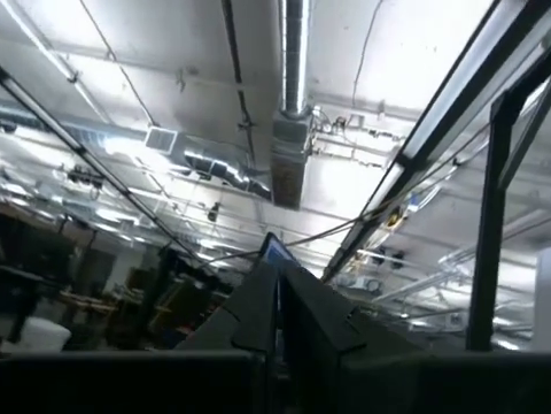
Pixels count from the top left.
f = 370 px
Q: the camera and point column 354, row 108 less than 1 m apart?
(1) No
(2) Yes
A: 1
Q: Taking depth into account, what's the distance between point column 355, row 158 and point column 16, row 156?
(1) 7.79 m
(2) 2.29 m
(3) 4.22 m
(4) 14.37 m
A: 3
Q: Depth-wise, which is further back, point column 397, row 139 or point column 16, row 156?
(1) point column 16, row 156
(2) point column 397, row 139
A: 1
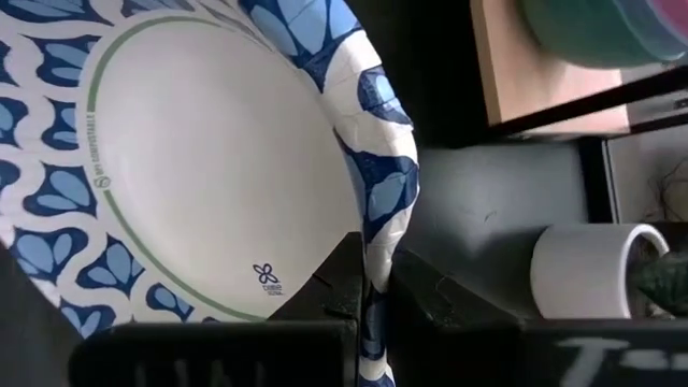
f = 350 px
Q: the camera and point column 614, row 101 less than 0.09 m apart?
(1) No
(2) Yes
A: 1
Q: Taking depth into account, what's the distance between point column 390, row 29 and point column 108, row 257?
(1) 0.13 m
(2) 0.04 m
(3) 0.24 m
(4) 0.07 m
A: 3
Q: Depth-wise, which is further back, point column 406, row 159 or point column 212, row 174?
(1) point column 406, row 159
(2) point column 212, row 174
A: 2
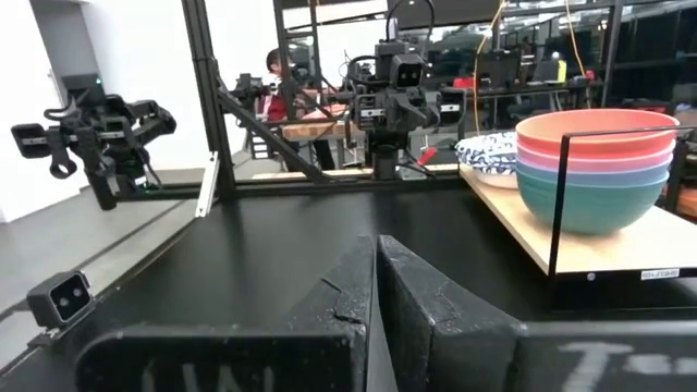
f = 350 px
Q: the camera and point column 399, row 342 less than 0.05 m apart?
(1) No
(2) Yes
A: 1
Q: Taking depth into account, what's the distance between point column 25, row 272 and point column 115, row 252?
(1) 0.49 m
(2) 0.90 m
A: 1
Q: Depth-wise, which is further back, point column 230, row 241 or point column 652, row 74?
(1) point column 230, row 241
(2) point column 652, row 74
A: 2
